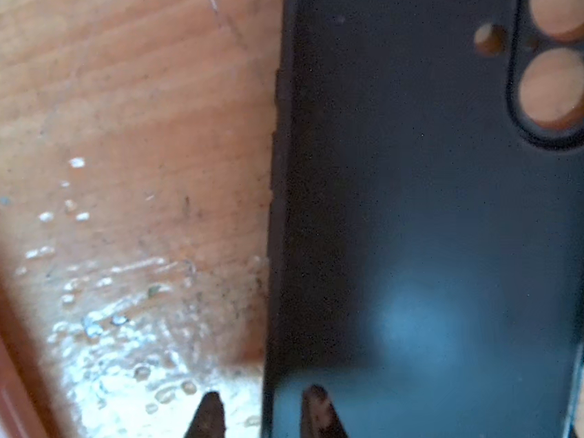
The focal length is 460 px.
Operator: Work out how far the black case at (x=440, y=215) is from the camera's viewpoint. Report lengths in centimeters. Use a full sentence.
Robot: The range from the camera to the black case at (x=440, y=215) is 10.6 cm.
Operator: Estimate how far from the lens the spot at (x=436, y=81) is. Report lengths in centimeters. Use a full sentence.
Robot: The z-distance from the camera to the spot at (x=436, y=81) is 9.8 cm.
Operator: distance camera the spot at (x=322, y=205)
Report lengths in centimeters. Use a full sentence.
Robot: The distance between the lens and the spot at (x=322, y=205) is 10.4 cm.
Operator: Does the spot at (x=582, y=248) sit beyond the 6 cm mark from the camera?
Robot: yes
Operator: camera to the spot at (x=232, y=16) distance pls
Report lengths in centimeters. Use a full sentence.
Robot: Along the camera's viewing axis, the spot at (x=232, y=16) is 9.3 cm out.
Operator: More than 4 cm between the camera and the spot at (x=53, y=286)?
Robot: yes
